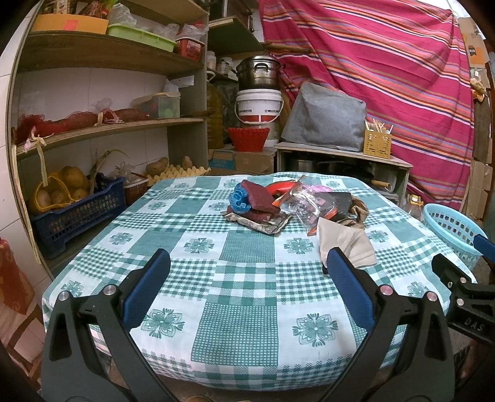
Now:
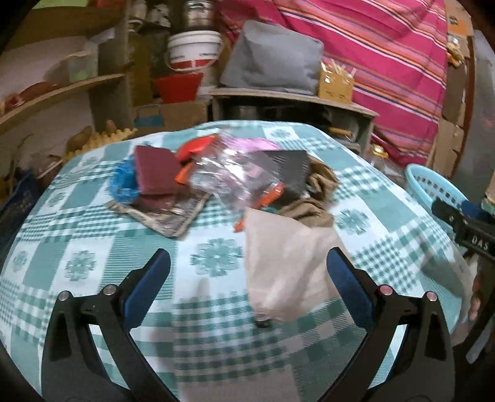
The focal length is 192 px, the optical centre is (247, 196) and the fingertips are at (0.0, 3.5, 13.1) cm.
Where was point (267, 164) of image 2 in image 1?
[328, 198]
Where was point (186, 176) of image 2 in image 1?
[279, 203]
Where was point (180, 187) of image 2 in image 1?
[275, 209]
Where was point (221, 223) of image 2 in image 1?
[299, 231]
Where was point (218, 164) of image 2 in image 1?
[300, 197]
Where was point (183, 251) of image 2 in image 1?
[278, 242]
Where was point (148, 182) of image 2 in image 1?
[258, 202]
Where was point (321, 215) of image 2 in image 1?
[357, 224]
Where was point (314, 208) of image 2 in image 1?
[353, 221]
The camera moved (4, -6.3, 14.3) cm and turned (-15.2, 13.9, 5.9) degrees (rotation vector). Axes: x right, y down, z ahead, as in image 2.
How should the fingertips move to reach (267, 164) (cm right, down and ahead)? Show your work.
Same point in image 1: (328, 198)
Lens distortion: too large to triangulate
Depth by eye: about 19.8 cm
Right of the camera = (x - centre x) * depth / focal length = (267 - 247) * 19.8 / 192 = 2.1 cm
Down from the camera = (y - centre y) * depth / focal length = (164 - 196) * 19.8 / 192 = -3.3 cm
Offset = (right, down, depth) - fingertips = (2.1, -3.3, 19.8) - (0.0, 3.5, 13.1) = (2.1, -6.8, 6.7) cm
Is that point where the fingertips would close? no
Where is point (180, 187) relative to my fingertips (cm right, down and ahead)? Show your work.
Same point in image 1: (275, 209)
Lens distortion: small
Corrected for the turn = (275, 209) rotated by (15.2, -13.9, -5.9) degrees = (227, 157)
Disparity in x = 227 - 180 = 47 px
Pixels from centre = 227 - 247 = -20 px
Depth = (focal length * move right - pixels from centre * move ahead) / disparity = (192 * 4 - (-20) * 14.3) / 47 = (768 - (-286)) / 47 = 1054 / 47 = 22.4 cm
Right of the camera: about -8.1 cm
Down from the camera: about -1.1 cm
Offset = (right, down, depth) - fingertips = (-8.1, -1.1, 22.4) - (0.0, 3.5, 13.1) = (-8.1, -4.6, 9.3) cm
Is that point where the fingertips would close? no
